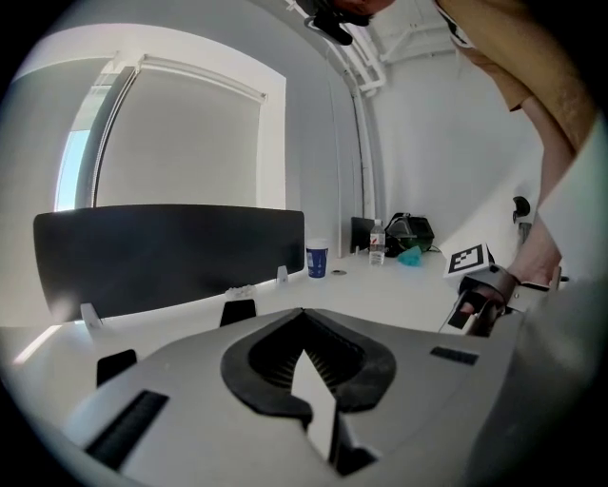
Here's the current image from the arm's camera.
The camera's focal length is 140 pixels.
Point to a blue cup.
x=316, y=259
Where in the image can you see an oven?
No oven in this image.
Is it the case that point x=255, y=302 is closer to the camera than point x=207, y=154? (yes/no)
Yes.
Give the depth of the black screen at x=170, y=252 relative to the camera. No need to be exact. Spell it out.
Twenty-five centimetres.
